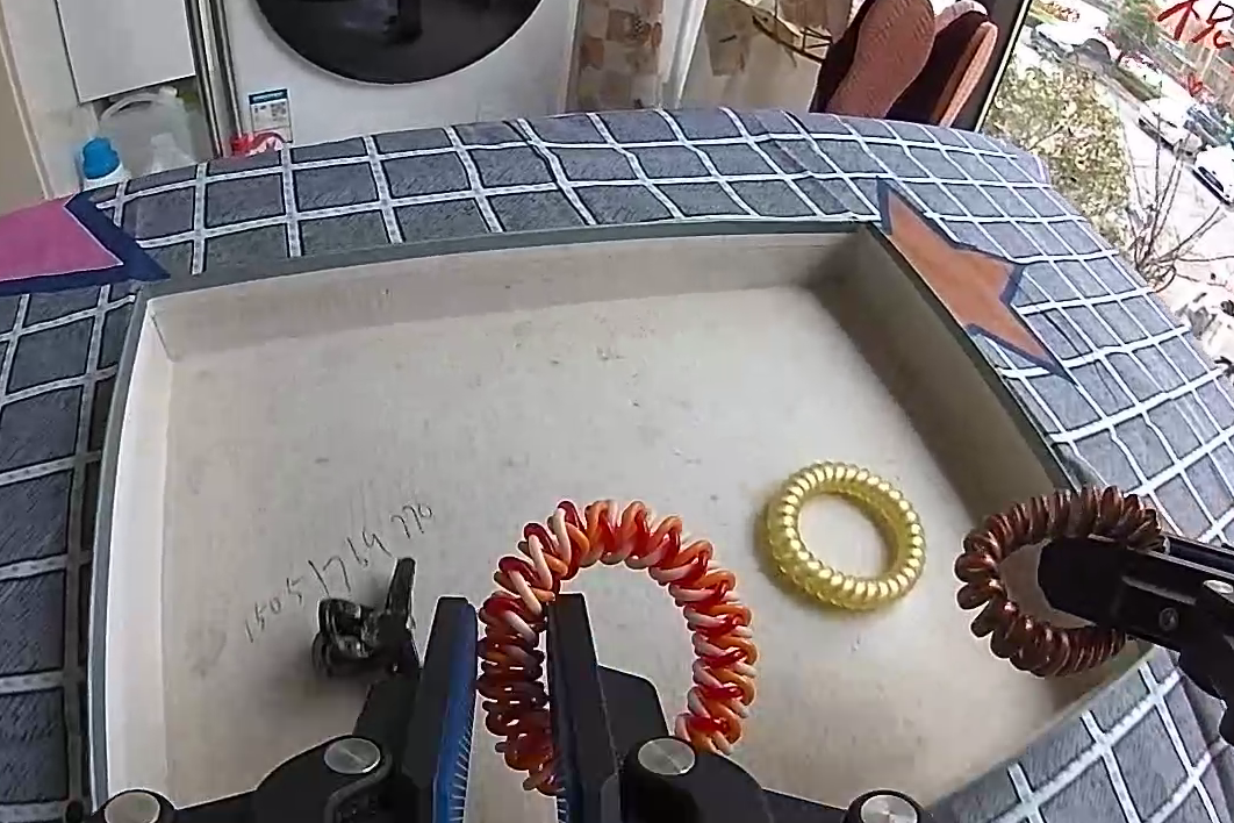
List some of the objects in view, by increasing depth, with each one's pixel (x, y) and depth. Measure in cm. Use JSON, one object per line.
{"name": "yellow spiral hair tie", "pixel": [890, 512], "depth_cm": 21.1}
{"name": "pink-soled slipper", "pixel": [960, 56], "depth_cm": 69.3}
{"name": "blue-capped bottle", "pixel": [101, 165], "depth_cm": 91.2}

